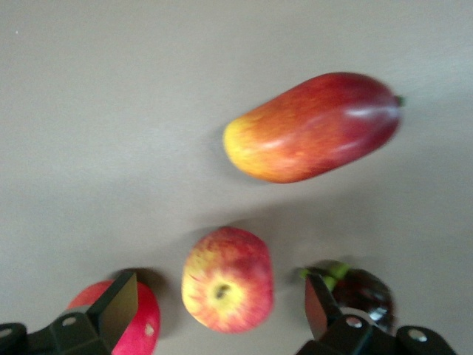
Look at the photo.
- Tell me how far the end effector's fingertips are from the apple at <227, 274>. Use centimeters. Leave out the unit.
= 2.9
